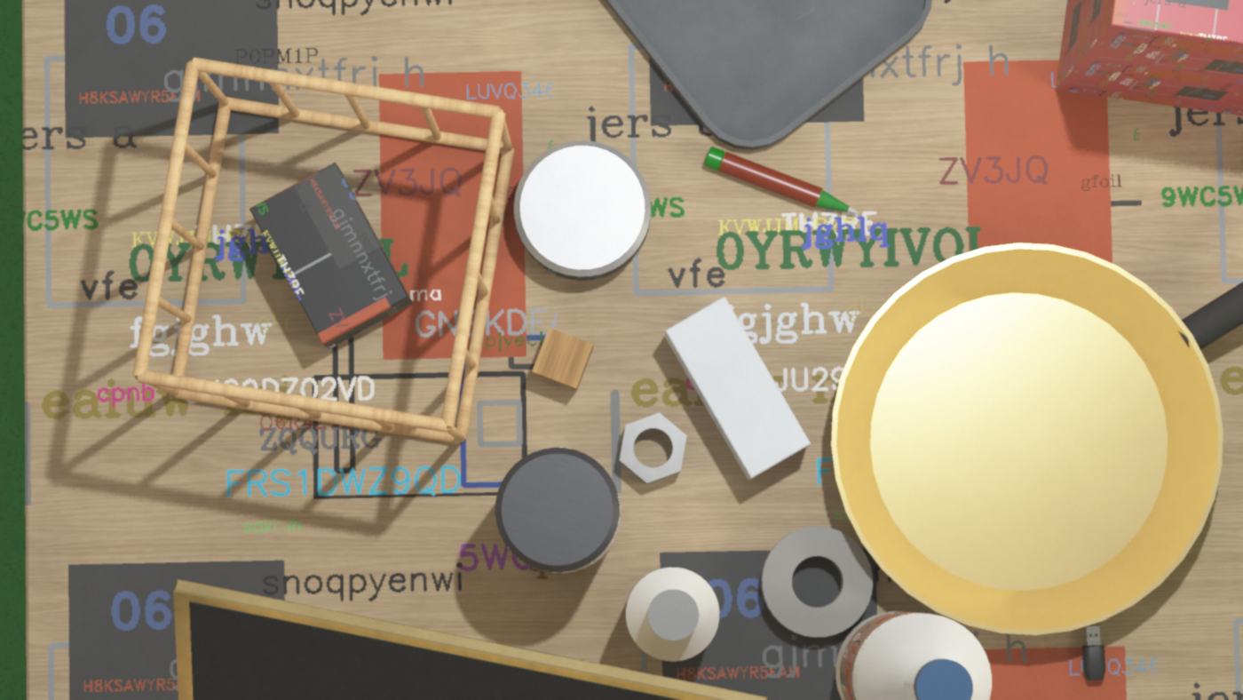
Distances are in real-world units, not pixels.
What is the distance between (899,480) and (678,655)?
7.65 inches

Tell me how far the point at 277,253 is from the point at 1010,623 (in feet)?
1.652

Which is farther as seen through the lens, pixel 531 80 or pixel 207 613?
pixel 531 80

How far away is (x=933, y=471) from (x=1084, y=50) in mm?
284

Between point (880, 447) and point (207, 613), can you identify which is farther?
point (880, 447)

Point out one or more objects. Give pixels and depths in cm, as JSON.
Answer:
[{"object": "bottle", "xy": [672, 614], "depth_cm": 185.7}]

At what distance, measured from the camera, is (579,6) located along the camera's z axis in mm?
2003

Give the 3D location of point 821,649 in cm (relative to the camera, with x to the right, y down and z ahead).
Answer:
(12.5, 18.7, 197.2)

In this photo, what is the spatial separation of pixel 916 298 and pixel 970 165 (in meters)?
0.100

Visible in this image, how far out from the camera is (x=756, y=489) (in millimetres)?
1980

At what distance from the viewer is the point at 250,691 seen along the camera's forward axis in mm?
1869

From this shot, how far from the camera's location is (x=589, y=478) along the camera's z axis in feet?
6.136

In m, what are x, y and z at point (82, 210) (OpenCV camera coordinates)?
(-0.340, -0.088, 1.994)

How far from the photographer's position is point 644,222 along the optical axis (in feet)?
6.424

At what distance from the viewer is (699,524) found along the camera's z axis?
6.490ft

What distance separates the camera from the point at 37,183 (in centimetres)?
199.5

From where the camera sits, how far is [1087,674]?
1.962 meters

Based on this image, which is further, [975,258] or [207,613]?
[975,258]
